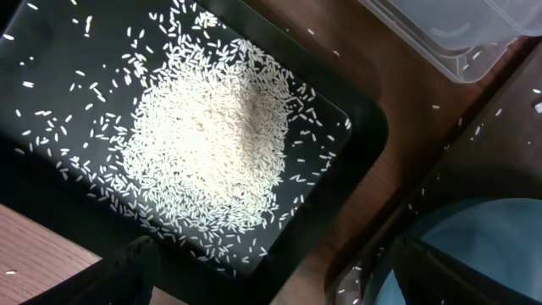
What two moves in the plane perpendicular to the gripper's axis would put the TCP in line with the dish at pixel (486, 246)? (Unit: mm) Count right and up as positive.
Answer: (192, -110)
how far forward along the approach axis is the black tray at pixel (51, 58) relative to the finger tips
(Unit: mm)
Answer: 132
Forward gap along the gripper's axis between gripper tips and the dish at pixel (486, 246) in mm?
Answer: 112
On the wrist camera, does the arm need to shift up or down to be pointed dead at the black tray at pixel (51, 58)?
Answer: up
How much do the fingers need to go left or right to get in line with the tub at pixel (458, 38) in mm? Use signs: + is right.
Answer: 143
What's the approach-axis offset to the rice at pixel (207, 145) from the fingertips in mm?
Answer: 121
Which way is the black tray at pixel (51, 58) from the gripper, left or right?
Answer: left
